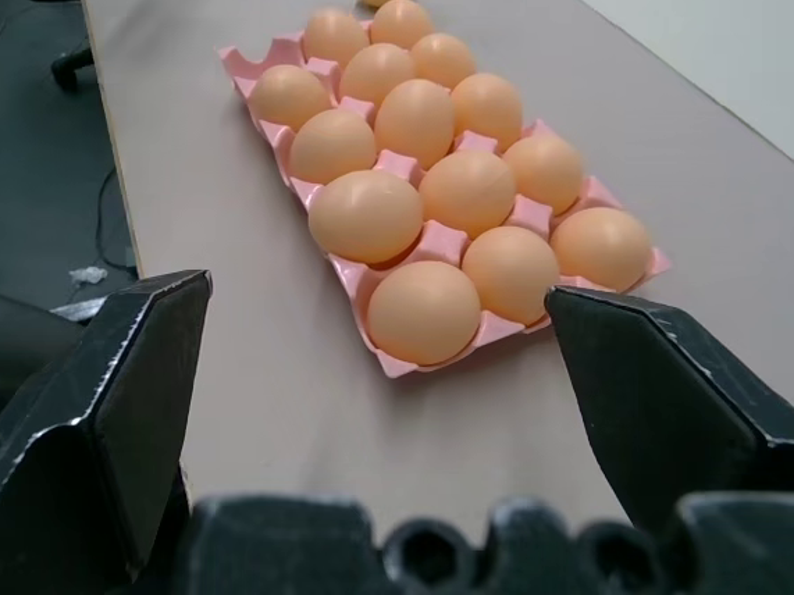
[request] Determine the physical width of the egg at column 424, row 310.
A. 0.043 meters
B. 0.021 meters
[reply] A
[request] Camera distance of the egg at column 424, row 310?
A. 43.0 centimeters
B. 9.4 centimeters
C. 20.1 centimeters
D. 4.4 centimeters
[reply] C
